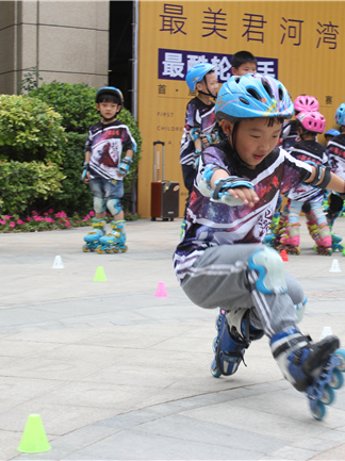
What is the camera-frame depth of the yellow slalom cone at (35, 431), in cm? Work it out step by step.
Edges: (33, 413), (33, 453)
Physical size parallel to the image plane ≈ 16.8 cm
Apparent size = 453 - 413 = 40 px
Focal length ≈ 780 px
Depth = focal length · physical size / apparent size = 780 · 16.8 / 40 = 327.6 cm
